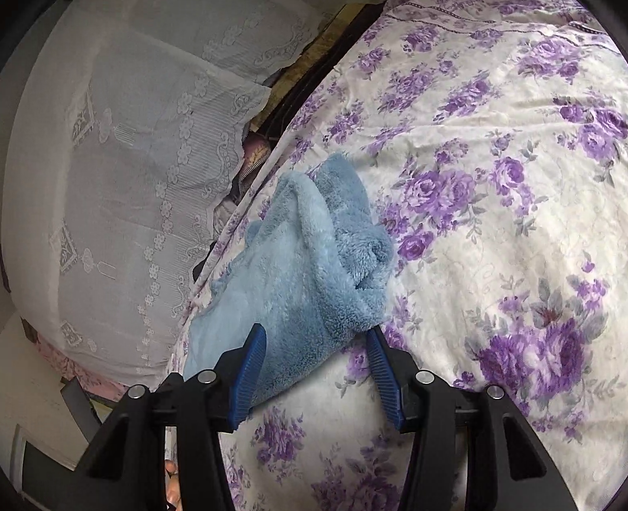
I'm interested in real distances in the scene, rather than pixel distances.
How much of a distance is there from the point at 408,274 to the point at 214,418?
0.332ft

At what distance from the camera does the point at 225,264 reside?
42.9 cm

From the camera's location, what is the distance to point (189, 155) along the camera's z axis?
0.490 meters

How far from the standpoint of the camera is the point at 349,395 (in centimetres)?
10.7

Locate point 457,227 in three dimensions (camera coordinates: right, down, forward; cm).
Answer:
(6.6, -1.3, 9.9)

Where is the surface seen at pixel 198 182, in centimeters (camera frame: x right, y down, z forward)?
(-27.8, -17.8, 53.2)

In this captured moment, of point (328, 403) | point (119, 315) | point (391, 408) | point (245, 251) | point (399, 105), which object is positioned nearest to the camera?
point (391, 408)

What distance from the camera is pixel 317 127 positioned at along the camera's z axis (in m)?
0.296

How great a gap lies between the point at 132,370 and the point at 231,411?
1218mm

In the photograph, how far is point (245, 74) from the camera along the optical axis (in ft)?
1.320

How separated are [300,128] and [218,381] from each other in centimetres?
31.7

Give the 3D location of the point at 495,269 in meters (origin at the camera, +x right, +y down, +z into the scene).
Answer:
(0.069, 0.005, 0.075)

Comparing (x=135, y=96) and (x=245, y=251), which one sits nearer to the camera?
(x=245, y=251)

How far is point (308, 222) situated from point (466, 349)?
0.108 m

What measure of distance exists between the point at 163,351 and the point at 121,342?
200 millimetres

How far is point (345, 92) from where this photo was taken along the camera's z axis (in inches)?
10.29

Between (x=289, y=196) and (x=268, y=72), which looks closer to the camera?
(x=289, y=196)

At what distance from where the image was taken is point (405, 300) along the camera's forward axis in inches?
4.16

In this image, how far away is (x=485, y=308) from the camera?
72 millimetres

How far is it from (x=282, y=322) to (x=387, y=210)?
94 mm

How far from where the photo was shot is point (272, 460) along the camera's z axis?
121 mm

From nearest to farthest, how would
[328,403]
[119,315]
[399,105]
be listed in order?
[328,403] → [399,105] → [119,315]
